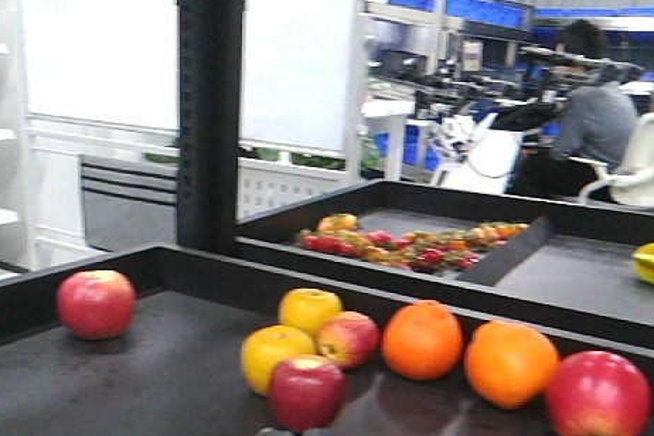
> How much is the width of the orange at (421, 337) (m)? Just the number.
0.094
> quick check: the red apple at (598, 392) or the orange at (421, 337) closer to cam?
red apple
> Give me the direct distance from the orange at (421, 337) to the red apple at (598, 392). Use m. Just the number.
0.202
